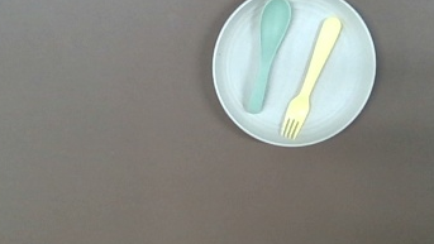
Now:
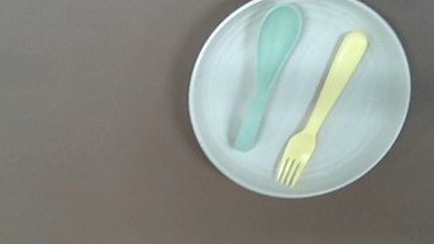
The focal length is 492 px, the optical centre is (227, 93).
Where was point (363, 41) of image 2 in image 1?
[338, 24]
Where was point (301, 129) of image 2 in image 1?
[297, 94]
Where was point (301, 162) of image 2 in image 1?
[300, 120]
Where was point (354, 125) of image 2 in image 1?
[338, 90]
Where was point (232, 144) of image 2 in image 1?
[245, 109]
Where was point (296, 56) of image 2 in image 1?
[289, 37]
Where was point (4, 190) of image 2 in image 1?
[75, 153]
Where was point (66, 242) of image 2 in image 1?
[121, 196]
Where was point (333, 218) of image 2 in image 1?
[329, 168]
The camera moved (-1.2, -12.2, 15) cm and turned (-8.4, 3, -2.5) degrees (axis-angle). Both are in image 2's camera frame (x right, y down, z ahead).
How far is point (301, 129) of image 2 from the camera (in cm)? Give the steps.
In image 1: (297, 94)
Lens distortion: small
Without the rotation = (297, 94) rotated by (8.4, -3, 2.5) degrees = (273, 24)
Shift in y = 24 - 129 = -105 px
Pixels from centre = 24 - 93 = -69 px
Depth = (focal length * move down - pixels from centre * move ahead) / shift = (492 * (-12.2) - (-69) * 15) / (-105) = (-6002.4 - (-1035)) / (-105) = -4967.4 / (-105) = 47.3 cm
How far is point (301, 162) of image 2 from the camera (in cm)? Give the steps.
In image 1: (300, 120)
Lens distortion: small
Without the rotation = (300, 120) rotated by (8.4, -3, 2.5) degrees = (274, 50)
Shift in y = 50 - 162 = -112 px
Pixels from centre = 50 - 93 = -43 px
Depth = (focal length * move down - pixels from centre * move ahead) / shift = (492 * (-12.2) - (-43) * 15) / (-112) = (-6002.4 - (-645)) / (-112) = -5357.4 / (-112) = 47.8 cm
